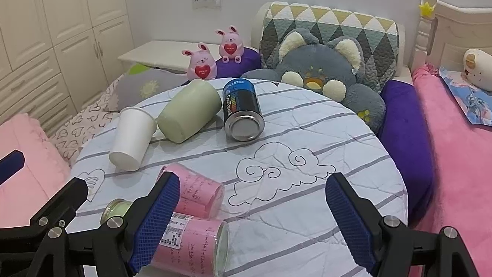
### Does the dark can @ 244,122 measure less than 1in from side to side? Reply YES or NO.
NO.

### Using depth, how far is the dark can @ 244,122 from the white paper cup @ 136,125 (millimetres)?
174mm

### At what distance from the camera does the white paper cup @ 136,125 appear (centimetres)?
33.5cm or so.

